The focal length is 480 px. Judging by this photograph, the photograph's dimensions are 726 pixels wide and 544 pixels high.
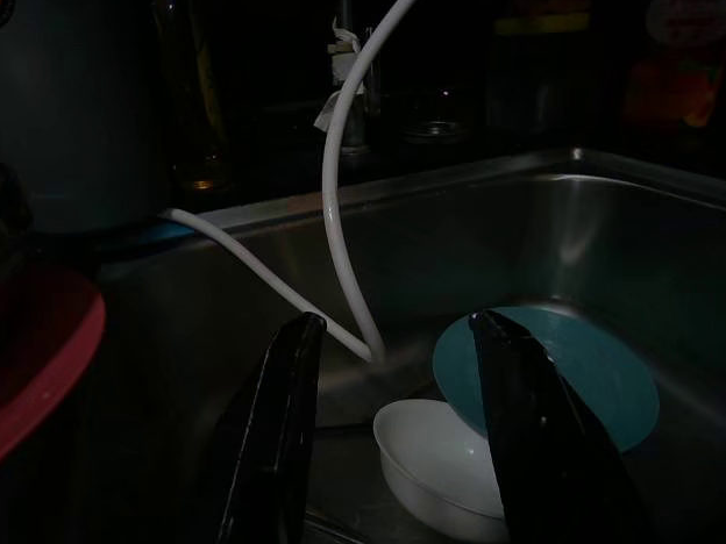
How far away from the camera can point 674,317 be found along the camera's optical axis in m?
0.455

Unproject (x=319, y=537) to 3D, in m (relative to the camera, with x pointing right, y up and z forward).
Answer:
(-0.034, -0.203, 0.362)

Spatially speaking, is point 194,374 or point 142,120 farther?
point 194,374

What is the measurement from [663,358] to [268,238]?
40.3 cm

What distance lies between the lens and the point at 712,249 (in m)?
0.412

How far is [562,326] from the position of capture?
1.772 ft

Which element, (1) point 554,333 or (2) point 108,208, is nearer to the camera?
(2) point 108,208

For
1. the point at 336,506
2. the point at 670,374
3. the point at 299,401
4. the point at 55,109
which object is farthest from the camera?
the point at 670,374

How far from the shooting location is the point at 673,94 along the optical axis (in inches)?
19.47

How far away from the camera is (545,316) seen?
0.551 m

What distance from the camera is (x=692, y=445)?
41.1 centimetres

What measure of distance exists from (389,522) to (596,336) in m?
0.303

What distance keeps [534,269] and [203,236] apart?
364mm

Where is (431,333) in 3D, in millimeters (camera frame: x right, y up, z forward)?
(74, -67, 528)

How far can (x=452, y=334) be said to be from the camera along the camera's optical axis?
1.696 feet

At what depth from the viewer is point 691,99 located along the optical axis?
48.9 centimetres

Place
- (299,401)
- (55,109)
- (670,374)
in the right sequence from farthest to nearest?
(670,374) → (55,109) → (299,401)

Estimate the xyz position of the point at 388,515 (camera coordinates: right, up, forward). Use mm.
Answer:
(19, -192, 375)

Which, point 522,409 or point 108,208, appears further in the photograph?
point 108,208

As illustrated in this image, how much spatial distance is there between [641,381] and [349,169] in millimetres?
350

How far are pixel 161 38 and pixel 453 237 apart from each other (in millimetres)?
312

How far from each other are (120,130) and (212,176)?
0.313 feet

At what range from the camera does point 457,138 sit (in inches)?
20.27
